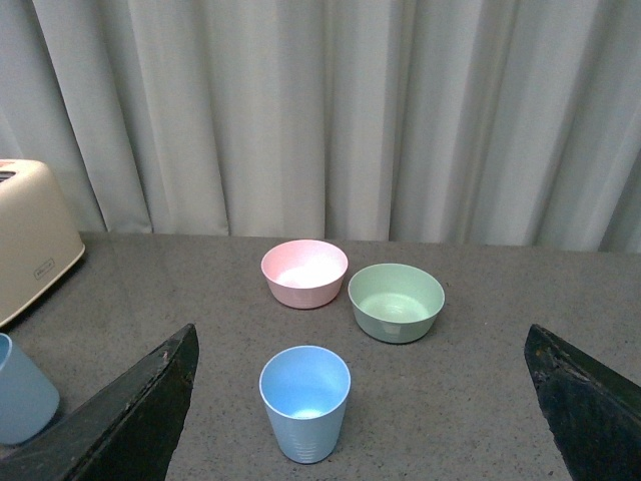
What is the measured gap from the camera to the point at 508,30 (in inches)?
21.94

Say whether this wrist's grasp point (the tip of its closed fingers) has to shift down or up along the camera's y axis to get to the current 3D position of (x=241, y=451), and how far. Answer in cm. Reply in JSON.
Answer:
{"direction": "down", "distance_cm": 16.6}

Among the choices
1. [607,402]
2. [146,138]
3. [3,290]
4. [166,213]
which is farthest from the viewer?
[166,213]

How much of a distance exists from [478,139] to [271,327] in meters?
0.44

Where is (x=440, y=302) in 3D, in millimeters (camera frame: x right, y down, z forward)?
(145, 69, 483)

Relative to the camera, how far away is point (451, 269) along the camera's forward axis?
0.62 metres

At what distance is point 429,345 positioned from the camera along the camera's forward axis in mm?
477

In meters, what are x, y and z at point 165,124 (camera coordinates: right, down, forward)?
(-0.229, -0.178, 0.586)

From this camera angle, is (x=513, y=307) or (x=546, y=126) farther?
(x=546, y=126)

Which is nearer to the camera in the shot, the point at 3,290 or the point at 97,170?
the point at 3,290

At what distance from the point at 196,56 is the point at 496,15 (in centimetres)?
41.5

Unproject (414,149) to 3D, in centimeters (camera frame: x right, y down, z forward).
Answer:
(15.2, -15.6, 65.1)

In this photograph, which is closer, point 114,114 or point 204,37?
point 204,37

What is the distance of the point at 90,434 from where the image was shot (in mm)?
64

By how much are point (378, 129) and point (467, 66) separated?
148mm

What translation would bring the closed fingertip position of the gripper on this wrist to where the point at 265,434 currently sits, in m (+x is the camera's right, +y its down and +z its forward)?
(-0.060, 0.157, 0.278)

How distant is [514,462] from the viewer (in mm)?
353

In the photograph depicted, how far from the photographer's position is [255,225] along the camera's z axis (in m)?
0.71

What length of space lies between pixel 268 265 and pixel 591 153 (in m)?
0.53

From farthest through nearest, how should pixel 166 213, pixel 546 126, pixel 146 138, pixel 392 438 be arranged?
pixel 166 213 > pixel 146 138 > pixel 546 126 > pixel 392 438

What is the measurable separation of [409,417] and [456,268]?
29.4 centimetres

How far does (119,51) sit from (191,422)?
512 mm

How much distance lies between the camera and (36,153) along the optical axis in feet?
2.05

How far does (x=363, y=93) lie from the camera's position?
579mm

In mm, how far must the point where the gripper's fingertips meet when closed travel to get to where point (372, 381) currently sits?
357

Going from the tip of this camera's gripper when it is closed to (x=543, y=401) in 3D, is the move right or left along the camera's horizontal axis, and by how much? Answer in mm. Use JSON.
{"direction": "right", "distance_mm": 44}

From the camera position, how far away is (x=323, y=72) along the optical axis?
22.67 inches
